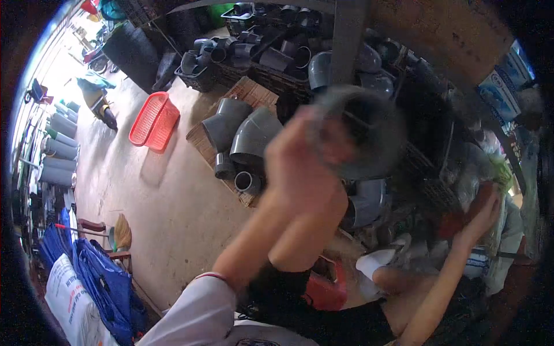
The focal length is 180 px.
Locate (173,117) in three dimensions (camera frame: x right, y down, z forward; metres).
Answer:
(-0.814, -0.451, 1.119)

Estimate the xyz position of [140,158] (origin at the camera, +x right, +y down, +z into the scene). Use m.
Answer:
(-1.241, -0.164, 1.208)

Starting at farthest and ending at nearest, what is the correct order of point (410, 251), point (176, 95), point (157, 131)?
point (176, 95) > point (157, 131) > point (410, 251)

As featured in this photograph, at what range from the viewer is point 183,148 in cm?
116.5

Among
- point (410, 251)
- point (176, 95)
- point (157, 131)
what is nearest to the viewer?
point (410, 251)

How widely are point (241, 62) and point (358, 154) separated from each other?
74.6cm

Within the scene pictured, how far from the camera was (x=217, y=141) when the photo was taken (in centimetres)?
64.8

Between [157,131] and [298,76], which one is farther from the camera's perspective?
[157,131]

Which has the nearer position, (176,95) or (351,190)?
(351,190)

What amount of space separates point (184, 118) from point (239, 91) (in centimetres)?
74.6

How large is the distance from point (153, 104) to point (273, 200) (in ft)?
4.73

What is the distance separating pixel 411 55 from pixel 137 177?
214.4 cm

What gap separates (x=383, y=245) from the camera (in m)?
0.62

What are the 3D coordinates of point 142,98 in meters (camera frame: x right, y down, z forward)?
(-1.634, -0.923, 1.469)

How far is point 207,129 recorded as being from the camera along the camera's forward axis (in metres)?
0.64

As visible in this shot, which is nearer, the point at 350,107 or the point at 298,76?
the point at 350,107

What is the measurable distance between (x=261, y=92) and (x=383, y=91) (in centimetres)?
54.6

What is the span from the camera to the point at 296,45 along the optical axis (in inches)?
27.54

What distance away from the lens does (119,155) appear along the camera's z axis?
131.0 cm

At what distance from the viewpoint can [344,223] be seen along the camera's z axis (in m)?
0.67

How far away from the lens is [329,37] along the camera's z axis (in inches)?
25.46

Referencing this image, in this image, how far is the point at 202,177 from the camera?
1.07m

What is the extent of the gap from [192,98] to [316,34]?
1.10m
